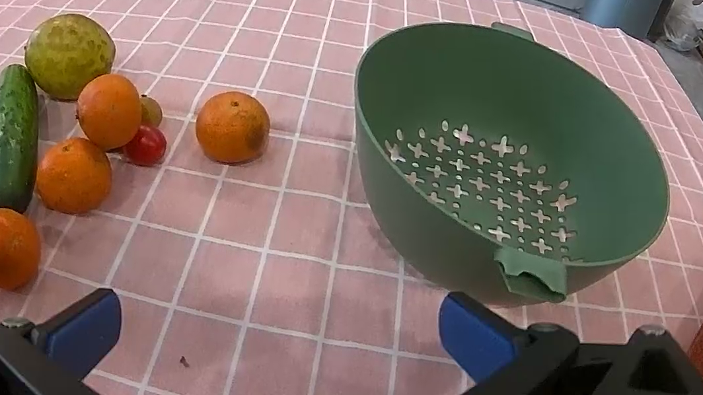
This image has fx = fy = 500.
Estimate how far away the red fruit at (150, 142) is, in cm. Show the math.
Actual size: about 2.6 cm
Endpoints: (134, 163), (160, 131)
Size in the image = sqrt((160 - 134)^2 + (163 - 131)^2) = 41 px
Distance from the camera = focal length * actual size / size in the image = 500 * 2.6 / 41 = 31.7 cm
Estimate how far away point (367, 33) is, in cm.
44.9
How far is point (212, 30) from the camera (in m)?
0.436
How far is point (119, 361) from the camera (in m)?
0.222
